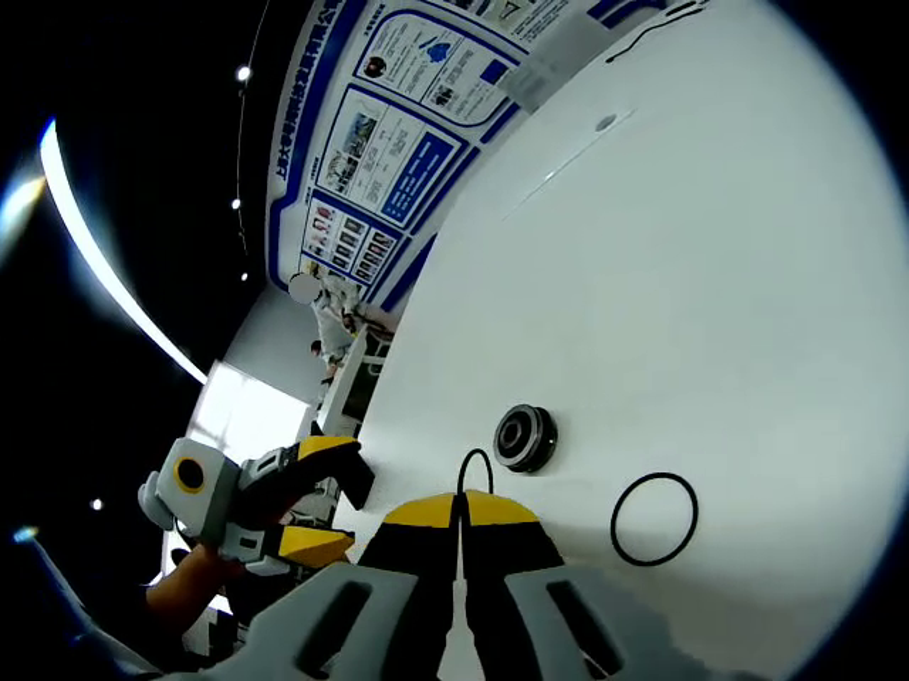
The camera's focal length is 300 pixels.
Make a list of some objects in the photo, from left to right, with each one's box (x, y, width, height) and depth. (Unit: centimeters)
1. blue white wall poster: [303, 193, 95, 92], 294.7 cm
2. blue white wall poster: [317, 88, 146, 138], 200.8 cm
3. black metal bearing: [494, 404, 64, 68], 17.0 cm

